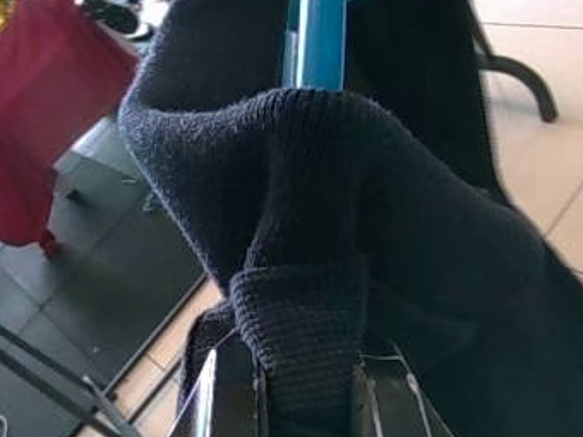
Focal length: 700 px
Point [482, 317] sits 117 millimeters from the camera.
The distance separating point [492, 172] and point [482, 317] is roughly 42 millimeters.
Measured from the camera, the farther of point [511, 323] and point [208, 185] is point [511, 323].
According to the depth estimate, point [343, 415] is 82 millimeters from the camera.
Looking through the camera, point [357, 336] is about 84 millimeters away.
